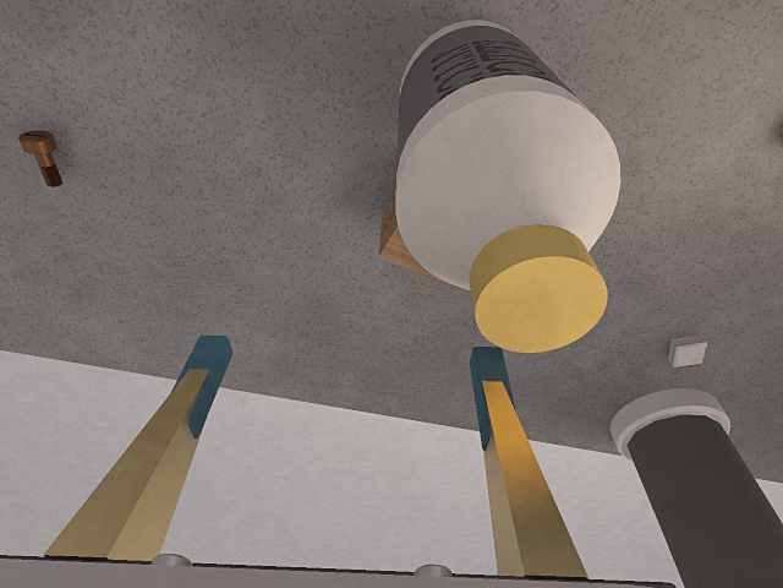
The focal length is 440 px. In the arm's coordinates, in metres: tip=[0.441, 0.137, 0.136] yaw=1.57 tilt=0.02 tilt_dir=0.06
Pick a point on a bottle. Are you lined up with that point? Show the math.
Bottle: pixel (504, 185)
Spot straight below the gripper: (378, 134)
Error right in the picture ~ 0.038 m
Error up in the picture ~ 0.038 m (measured in the arm's xy plane; from this camera angle, the point appears below the landing spot)
Picture right, in the arm's axes = (cos(yaw), sin(yaw)) = (cos(1.57), sin(1.57)) = (0.001, 1.000)
Picture up, in the arm's axes = (-sin(yaw), cos(yaw)) = (-1.000, 0.001)
Move = error right * picture right + error up * picture up = 0.038 * (0.001, 1.000) + 0.038 * (-1.000, 0.001) = (-0.038, 0.038) m
Goal = tip + move = (0.441, 0.137) + (-0.038, 0.038) = (0.403, 0.175) m
Distance to move = sqrt((-0.038)**2 + 0.038**2) = 0.054 m
Lined up (within 0.02 m)? 0.054 >= 0.02, so no
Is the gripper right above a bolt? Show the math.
Bolt: pixel (43, 153)
Spot straight below the gripper: (378, 134)
Error right in the picture ~ -0.177 m
Error up in the picture ~ -0.013 m
Picture right, in the arm's axes = (cos(yaw), sin(yaw)) = (cos(1.57), sin(1.57)) = (0.001, 1.000)
Picture up, in the arm's axes = (-sin(yaw), cos(yaw)) = (-1.000, 0.001)
Move = error right * picture right + error up * picture up = -0.177 * (0.001, 1.000) + (-0.013) * (-1.000, 0.001) = (0.013, -0.177) m
Goal = tip + move = (0.441, 0.137) + (0.013, -0.177) = (0.454, -0.040) m
Distance to move = sqrt(0.013**2 + (-0.177)**2) = 0.177 m
Lined up (within 0.02 m)? 0.177 >= 0.02, so no
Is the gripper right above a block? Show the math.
Block: pixel (686, 350)
Spot straight below the gripper: (378, 134)
Error right in the picture ~ 0.227 m
Error up in the picture ~ -0.145 m
Picture right, in the arm's axes = (cos(yaw), sin(yaw)) = (cos(1.57), sin(1.57)) = (0.001, 1.000)
Picture up, in the arm's axes = (-sin(yaw), cos(yaw)) = (-1.000, 0.001)
Move = error right * picture right + error up * picture up = 0.227 * (0.001, 1.000) + (-0.145) * (-1.000, 0.001) = (0.145, 0.227) m
Goal = tip + move = (0.441, 0.137) + (0.145, 0.227) = (0.586, 0.364) m
Distance to move = sqrt(0.145**2 + 0.227**2) = 0.269 m
Lined up (within 0.02 m)? 0.269 >= 0.02, so no
